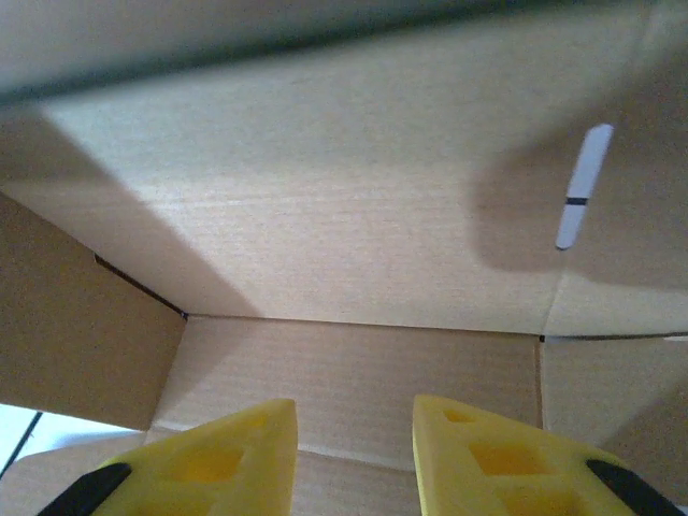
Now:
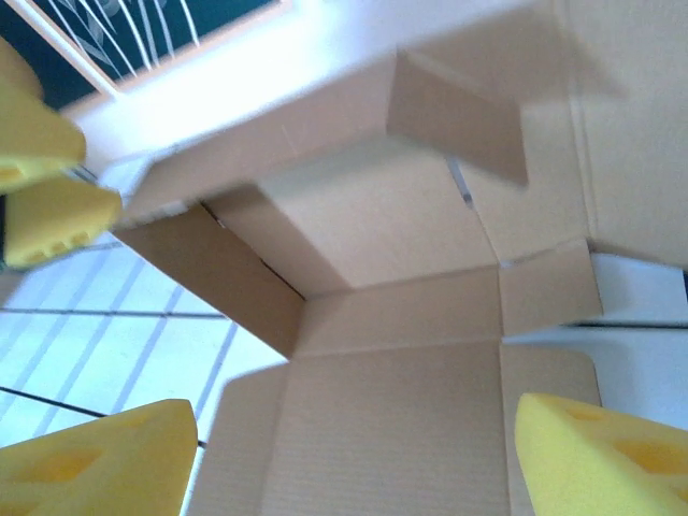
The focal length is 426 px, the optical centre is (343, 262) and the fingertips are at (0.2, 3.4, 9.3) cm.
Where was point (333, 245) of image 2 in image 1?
[239, 257]
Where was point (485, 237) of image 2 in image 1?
[548, 299]
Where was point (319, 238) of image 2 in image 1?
[212, 242]
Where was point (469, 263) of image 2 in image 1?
[492, 326]
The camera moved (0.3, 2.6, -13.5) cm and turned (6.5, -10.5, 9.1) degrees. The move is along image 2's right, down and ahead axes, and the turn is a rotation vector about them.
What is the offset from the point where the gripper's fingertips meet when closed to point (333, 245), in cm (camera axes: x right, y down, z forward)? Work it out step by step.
Same point in image 1: (239, 257)
Lens distortion: small
Corrected for the turn = (239, 257) rotated by (-6.5, 10.5, -9.1) degrees = (323, 315)
Shift in y = 315 - 245 = 70 px
Pixels from centre = 315 - 262 = 53 px
Depth = (focal length * move down - pixels from centre * move ahead) / shift = (426 * 2.6 - 53 * (-13.5)) / 70 = (1107.6 - (-715.5)) / 70 = 1823.1 / 70 = 26.0 cm
Right of the camera = (x - centre x) * depth / focal length = (333 - 343) * 26.0 / 426 = -0.6 cm
Down from the camera = (y - centre y) * depth / focal length = (245 - 262) * 26.0 / 426 = -1.0 cm
From the fingertips = (right, down, depth) - fingertips = (-0.6, -1.0, 26.0) - (0.2, 3.4, 9.3) = (-0.8, -4.4, 16.7) cm
Between the fingers? no
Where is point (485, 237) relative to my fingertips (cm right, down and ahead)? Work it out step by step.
Same point in image 1: (548, 299)
Lens distortion: small
Corrected for the turn = (548, 299) rotated by (-6.5, 10.5, -9.1) degrees = (666, 311)
Shift in x = 666 - 485 = 181 px
Pixels from centre = 666 - 343 = 323 px
Depth = (focal length * move right - pixels from centre * move ahead) / shift = (426 * 0.3 - 323 * (-13.5)) / 181 = (127.8 - (-4360.5)) / 181 = 4488.3 / 181 = 24.8 cm
Right of the camera = (x - centre x) * depth / focal length = (485 - 343) * 24.8 / 426 = 8.3 cm
Down from the camera = (y - centre y) * depth / focal length = (237 - 262) * 24.8 / 426 = -1.5 cm
From the fingertips = (right, down, depth) - fingertips = (8.3, -1.5, 24.8) - (0.2, 3.4, 9.3) = (8.1, -4.9, 15.5) cm
Between the fingers? no
